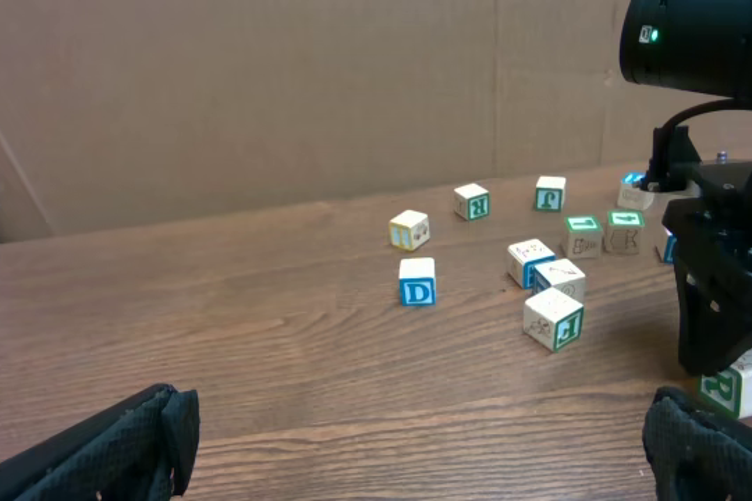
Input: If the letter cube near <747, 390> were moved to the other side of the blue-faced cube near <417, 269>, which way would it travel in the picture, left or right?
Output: Left
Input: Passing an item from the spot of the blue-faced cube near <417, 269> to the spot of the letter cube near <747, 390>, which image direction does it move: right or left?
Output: Right
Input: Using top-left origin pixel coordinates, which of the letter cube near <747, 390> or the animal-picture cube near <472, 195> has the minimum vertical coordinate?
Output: The animal-picture cube
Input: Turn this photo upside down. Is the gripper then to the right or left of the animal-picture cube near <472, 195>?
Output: Right
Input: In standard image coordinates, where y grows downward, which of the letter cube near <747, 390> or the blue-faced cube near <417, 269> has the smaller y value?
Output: The blue-faced cube
